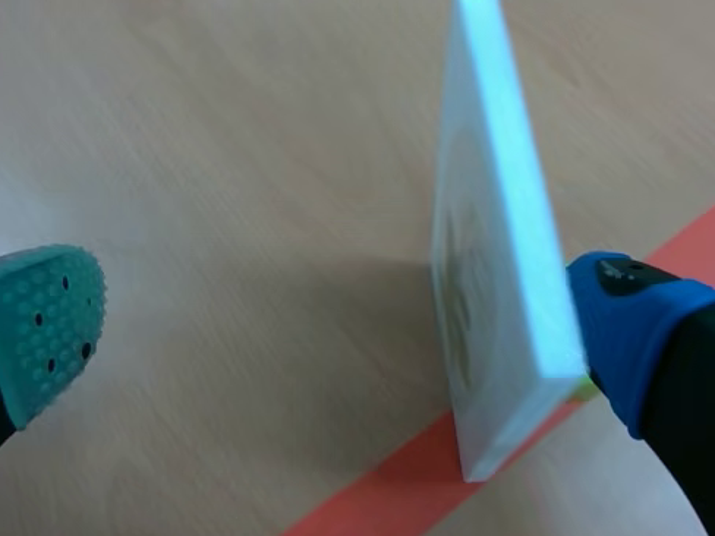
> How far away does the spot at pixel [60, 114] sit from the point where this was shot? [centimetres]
I'd say 21.6 centimetres.
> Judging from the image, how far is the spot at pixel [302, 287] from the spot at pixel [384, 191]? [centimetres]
I get 4.1 centimetres.
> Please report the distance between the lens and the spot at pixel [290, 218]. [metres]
Maybe 0.185 metres.
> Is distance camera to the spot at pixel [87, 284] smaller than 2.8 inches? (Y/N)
N
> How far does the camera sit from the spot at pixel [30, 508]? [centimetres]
About 15.9 centimetres.
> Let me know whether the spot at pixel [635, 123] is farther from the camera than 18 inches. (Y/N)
N
